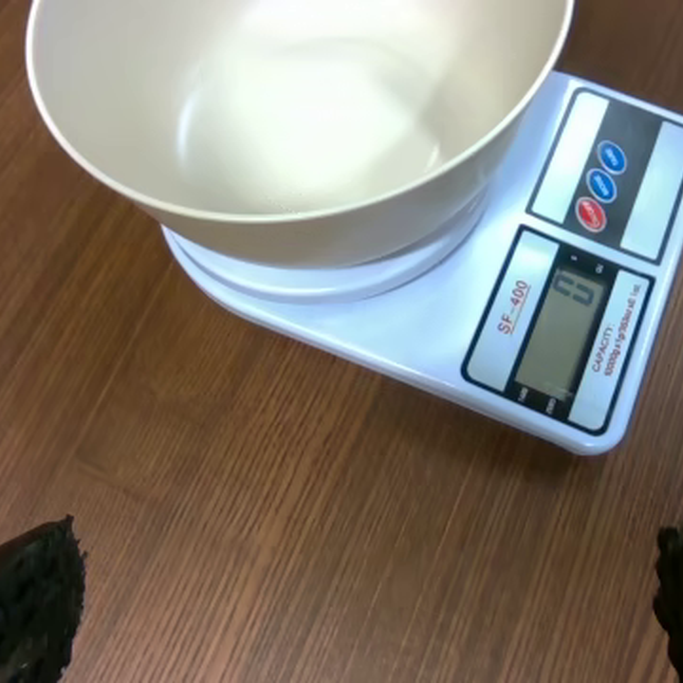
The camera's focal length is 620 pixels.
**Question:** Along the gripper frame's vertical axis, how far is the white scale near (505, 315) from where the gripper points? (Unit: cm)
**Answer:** down 2 centimeters

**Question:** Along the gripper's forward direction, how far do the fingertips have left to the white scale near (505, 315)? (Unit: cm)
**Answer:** around 14 centimeters

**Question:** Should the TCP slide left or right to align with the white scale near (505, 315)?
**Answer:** right

